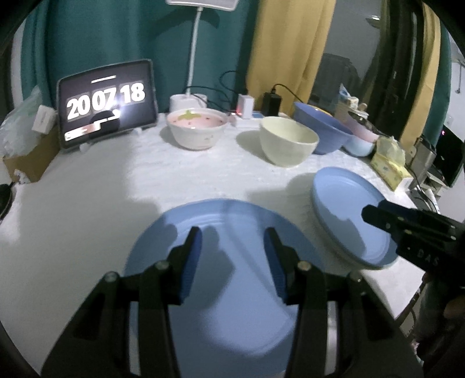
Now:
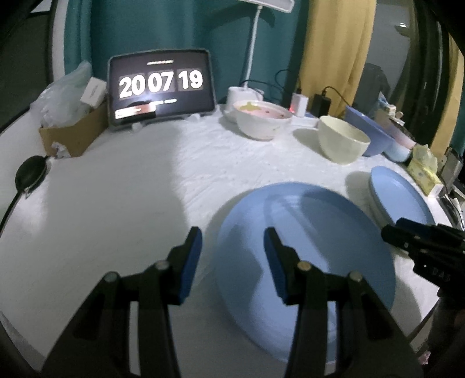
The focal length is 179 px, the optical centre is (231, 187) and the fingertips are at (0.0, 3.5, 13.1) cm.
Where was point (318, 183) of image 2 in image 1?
[250, 194]
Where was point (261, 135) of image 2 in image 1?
[195, 145]
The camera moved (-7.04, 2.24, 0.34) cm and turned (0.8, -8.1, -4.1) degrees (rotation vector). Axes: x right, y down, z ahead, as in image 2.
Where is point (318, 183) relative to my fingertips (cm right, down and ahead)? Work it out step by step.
Same point in image 1: (250, 194)
Lens distortion: too large to triangulate
Depth by eye ≈ 25.5 cm
Right of the camera ≈ 13.7 cm
Down from the camera ≈ -0.7 cm
From the fingertips = (right, down, depth) − fingertips = (13.7, -0.7, 25.5) − (0.0, 3.5, 13.1) = (13.7, -4.2, 12.4) cm
Is that point where the fingertips would close? no
